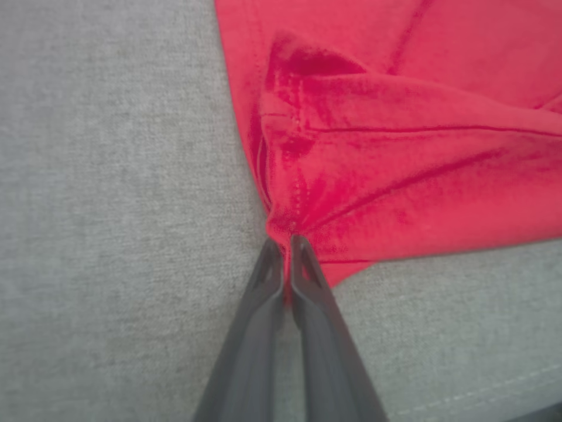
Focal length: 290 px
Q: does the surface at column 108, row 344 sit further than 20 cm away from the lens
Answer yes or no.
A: no
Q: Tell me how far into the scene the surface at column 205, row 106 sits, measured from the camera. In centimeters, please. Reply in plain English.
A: 10.6 cm from the camera.
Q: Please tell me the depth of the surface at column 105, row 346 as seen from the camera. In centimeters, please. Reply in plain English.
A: 8.4 cm.
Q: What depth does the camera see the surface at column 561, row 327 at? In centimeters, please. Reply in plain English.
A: Approximately 10.1 cm.
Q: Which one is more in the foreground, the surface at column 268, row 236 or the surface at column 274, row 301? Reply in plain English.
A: The surface at column 274, row 301 is in front.
